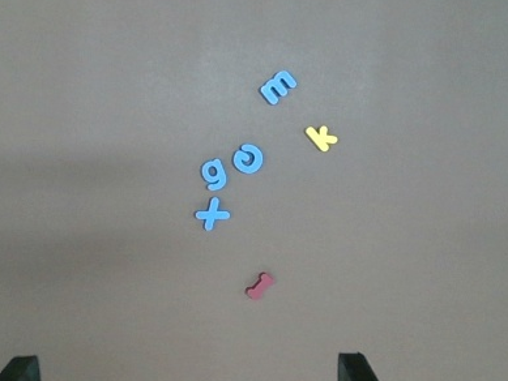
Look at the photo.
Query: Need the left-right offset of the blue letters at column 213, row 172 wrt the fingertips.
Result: 0.4 centimeters right
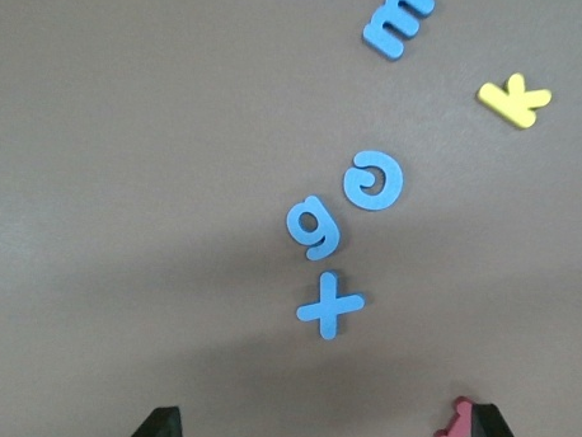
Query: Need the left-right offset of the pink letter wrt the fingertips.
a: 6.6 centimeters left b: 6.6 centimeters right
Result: b
